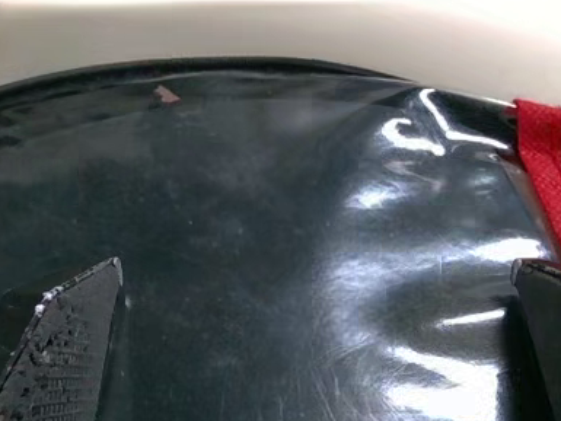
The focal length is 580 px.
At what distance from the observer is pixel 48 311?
0.071 metres

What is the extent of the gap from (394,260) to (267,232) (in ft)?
0.084

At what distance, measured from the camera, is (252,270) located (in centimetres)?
11.0

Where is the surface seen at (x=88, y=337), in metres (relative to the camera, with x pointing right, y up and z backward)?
(-0.029, -0.019, -0.085)

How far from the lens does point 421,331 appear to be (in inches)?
3.99

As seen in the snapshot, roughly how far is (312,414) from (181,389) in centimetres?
2.1

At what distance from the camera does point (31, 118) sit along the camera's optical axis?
13.6 centimetres

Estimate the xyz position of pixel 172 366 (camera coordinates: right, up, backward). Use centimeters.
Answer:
(-1.8, -2.6, -9.5)

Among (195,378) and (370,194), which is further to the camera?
(370,194)

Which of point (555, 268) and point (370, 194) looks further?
point (370, 194)

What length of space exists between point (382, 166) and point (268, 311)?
0.046m

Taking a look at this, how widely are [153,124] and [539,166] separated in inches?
3.53

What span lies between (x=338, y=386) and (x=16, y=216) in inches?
2.88

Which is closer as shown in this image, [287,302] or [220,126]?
[287,302]

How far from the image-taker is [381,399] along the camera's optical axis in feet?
0.302

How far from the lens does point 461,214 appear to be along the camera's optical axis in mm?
121

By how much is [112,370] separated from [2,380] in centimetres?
3.5

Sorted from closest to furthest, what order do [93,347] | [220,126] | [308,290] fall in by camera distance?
[93,347] < [308,290] < [220,126]

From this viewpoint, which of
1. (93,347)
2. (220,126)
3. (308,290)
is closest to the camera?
(93,347)

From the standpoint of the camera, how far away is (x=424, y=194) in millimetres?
125

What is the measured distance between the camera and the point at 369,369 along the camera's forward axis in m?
0.096

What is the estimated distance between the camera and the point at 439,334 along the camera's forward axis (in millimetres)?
101

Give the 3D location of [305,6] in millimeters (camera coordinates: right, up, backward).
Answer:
(9, 73, -208)
